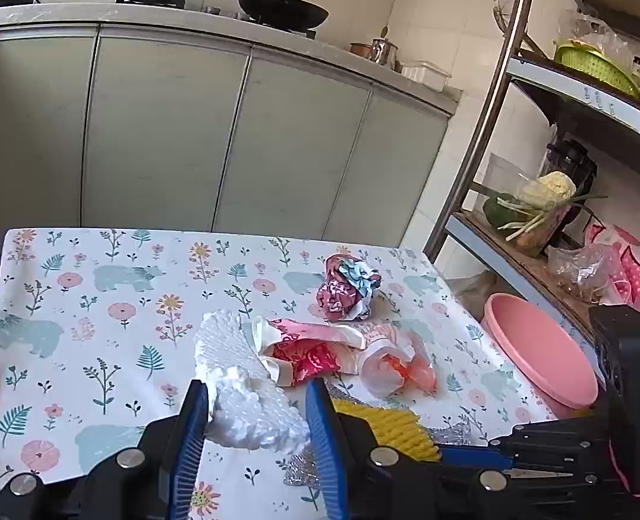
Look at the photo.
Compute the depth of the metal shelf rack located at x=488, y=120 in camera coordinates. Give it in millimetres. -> 695
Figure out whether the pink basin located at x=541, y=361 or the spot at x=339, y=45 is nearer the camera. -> pink basin located at x=541, y=361
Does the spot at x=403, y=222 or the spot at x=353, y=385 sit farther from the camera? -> spot at x=403, y=222
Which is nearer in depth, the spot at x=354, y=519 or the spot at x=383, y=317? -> spot at x=354, y=519
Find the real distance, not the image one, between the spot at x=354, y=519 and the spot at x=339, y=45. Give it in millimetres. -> 1744
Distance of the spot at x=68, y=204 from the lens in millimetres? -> 815
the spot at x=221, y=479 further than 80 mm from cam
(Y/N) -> Y
